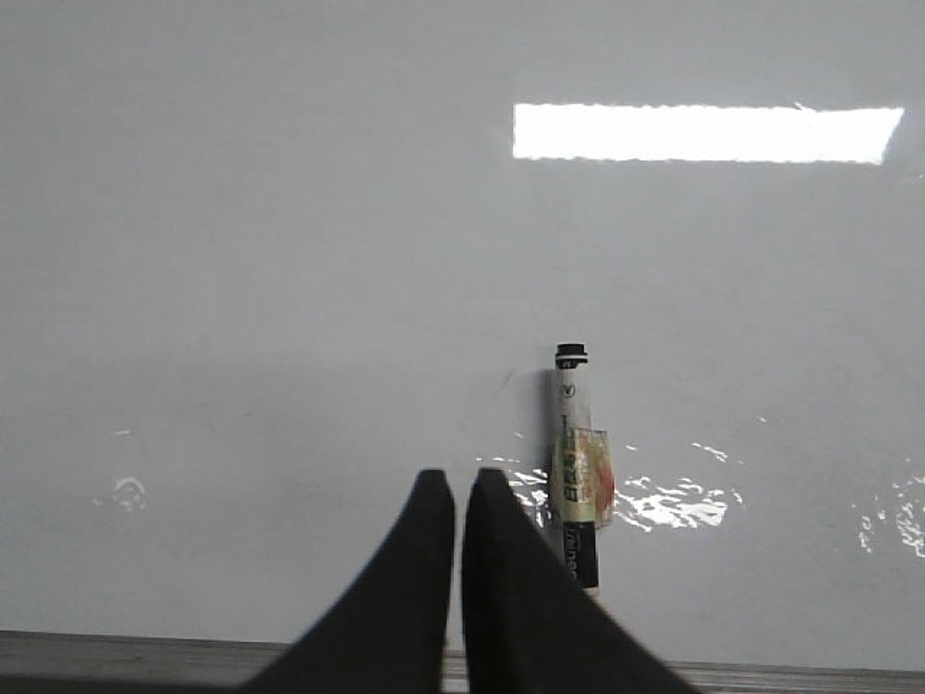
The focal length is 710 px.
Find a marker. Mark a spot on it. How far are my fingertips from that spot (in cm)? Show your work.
Where the fingertips would meet: at (461, 520), depth ≈ 11.6 cm
Marker: at (573, 441), depth ≈ 32.1 cm
Ahead = object depth − fingertip depth = 32.1 − 11.6 = 20.5 cm
Right of the fingertips ≈ 5.0 cm
Down from the fingertips ≈ 2.3 cm
Distance = √(ahead² + right² + down²) = √(20.5² + 5.0² + 2.3²) = 21.2 cm
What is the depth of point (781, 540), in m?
0.343
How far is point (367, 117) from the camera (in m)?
0.375
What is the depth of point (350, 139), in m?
0.373
